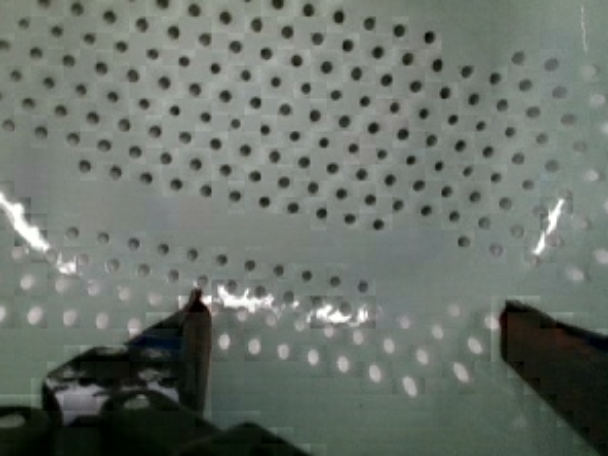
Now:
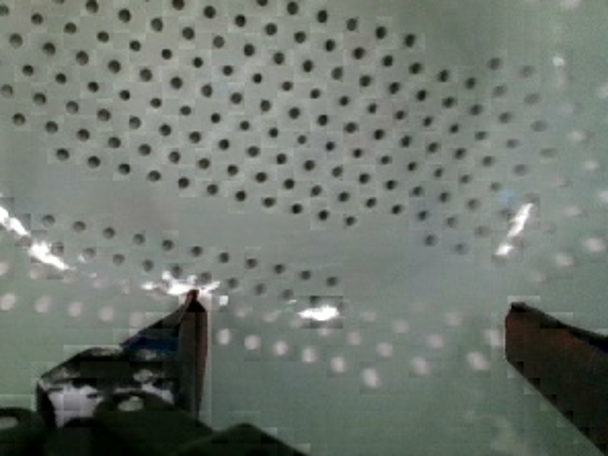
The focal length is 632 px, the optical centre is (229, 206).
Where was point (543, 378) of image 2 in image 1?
on the gripper
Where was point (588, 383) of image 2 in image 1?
on the gripper
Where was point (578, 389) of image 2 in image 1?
on the gripper
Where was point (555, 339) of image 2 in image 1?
on the gripper
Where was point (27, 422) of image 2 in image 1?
on the gripper
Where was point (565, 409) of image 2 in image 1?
on the gripper
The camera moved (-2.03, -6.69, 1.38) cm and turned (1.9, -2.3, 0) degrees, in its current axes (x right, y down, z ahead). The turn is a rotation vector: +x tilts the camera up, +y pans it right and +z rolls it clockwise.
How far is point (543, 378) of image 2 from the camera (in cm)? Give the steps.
Same point in image 1: it moves with the camera, so can't triangulate
Depth by eye ≈ 15.1 cm
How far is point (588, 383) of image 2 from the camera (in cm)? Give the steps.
Same point in image 1: it moves with the camera, so can't triangulate
Depth by eye ≈ 13.5 cm
